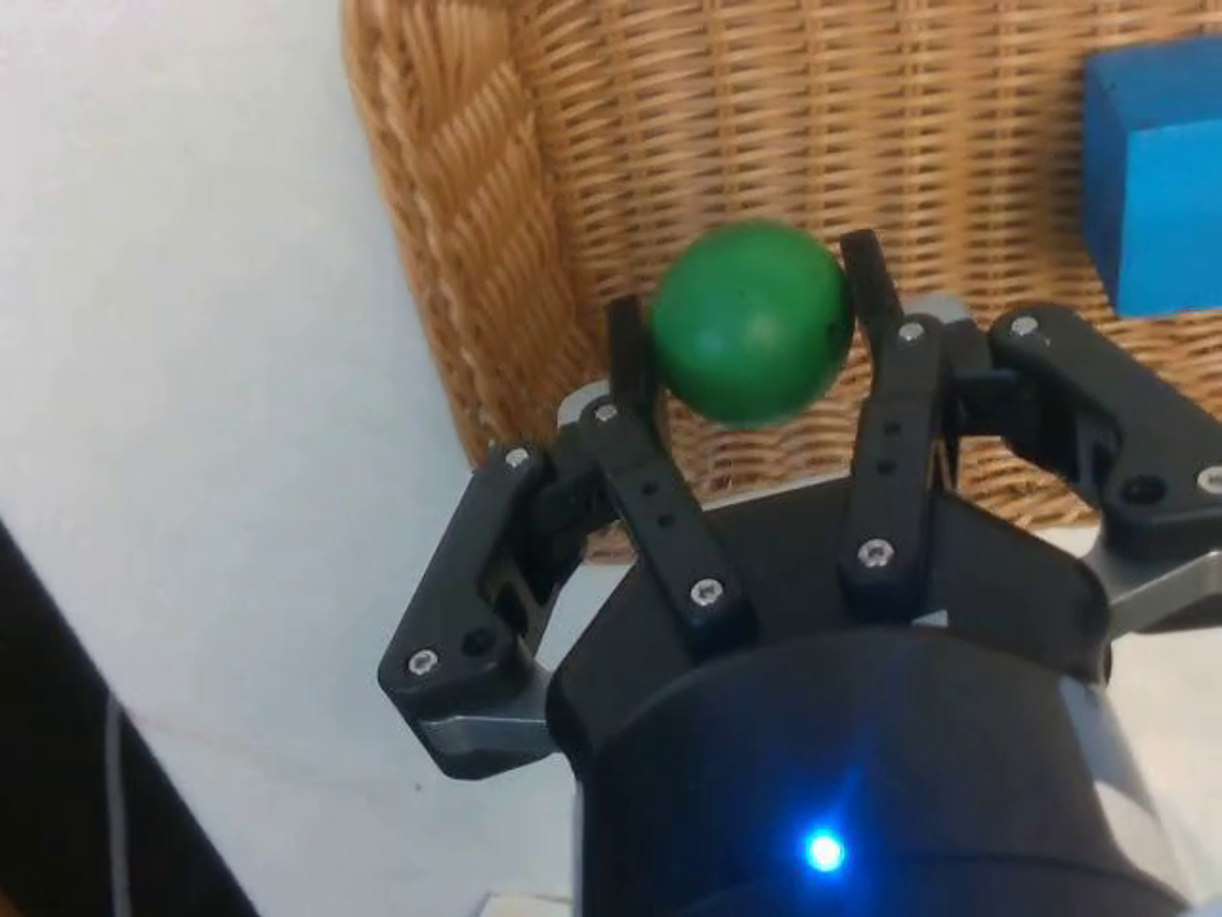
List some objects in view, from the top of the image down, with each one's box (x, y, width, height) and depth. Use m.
wicker basket: [346, 0, 876, 525]; 0.333 m
blue block: [1083, 36, 139, 281]; 0.264 m

